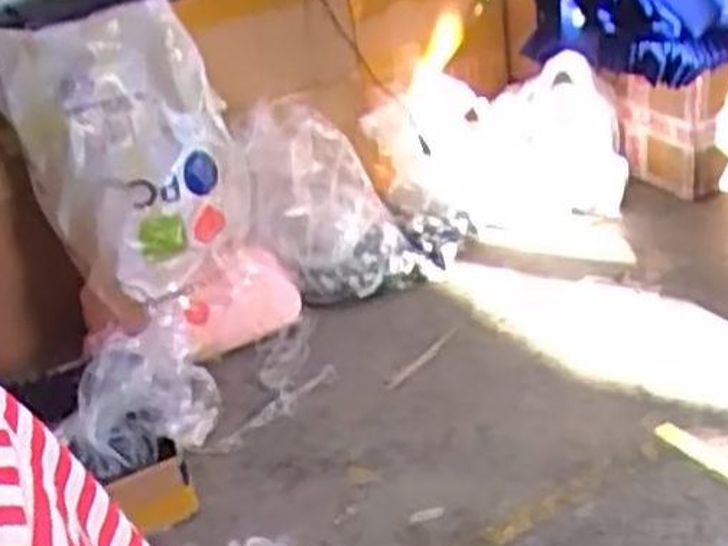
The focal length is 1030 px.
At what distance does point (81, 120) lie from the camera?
1.657m

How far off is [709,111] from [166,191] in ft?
3.091

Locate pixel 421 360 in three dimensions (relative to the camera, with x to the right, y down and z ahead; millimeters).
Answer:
(92, 141, 1652)

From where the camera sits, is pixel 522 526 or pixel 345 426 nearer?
pixel 522 526

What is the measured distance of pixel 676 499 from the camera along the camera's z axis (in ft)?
4.346

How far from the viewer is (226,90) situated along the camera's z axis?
1824 millimetres

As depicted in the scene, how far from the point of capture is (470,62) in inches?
73.56

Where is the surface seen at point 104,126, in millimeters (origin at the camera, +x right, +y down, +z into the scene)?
(-408, -231, 1661)

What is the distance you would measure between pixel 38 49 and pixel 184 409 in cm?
62.0

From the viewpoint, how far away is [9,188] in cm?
168.7

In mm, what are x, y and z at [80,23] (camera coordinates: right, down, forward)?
(-437, -385, 1633)

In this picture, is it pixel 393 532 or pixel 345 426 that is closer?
pixel 393 532

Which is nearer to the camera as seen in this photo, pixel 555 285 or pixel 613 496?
pixel 613 496

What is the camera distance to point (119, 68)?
164.1 cm

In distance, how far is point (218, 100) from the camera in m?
1.765

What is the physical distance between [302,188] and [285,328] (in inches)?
9.48

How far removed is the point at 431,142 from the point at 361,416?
1.896 ft

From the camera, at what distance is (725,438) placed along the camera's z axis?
1396 millimetres

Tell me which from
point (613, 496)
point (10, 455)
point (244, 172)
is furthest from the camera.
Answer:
point (244, 172)

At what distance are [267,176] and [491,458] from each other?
61.6cm

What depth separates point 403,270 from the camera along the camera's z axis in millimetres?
1806

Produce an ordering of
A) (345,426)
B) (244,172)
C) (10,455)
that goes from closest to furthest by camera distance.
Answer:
(10,455)
(345,426)
(244,172)

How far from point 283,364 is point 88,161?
17.67 inches
